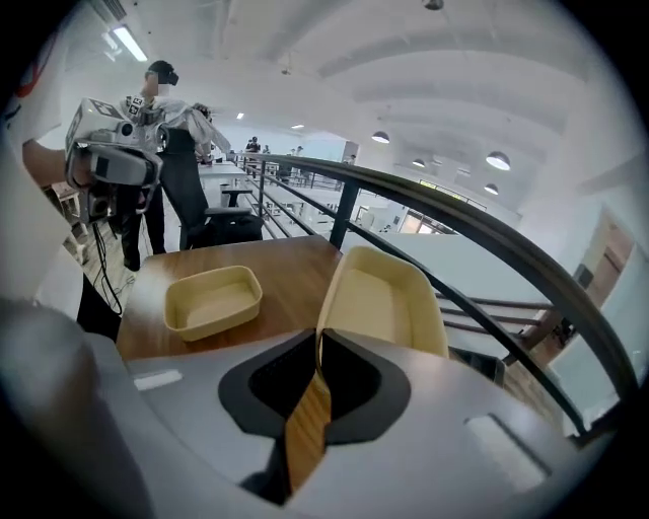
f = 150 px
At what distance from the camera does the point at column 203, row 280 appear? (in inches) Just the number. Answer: 10.0
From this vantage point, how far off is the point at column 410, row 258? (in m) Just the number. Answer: 0.480
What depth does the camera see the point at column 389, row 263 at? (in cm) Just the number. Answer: 17.6
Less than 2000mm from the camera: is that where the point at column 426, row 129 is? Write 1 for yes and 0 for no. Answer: 0
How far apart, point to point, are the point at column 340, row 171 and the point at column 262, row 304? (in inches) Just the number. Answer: 23.4
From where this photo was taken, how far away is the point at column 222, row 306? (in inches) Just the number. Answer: 10.1
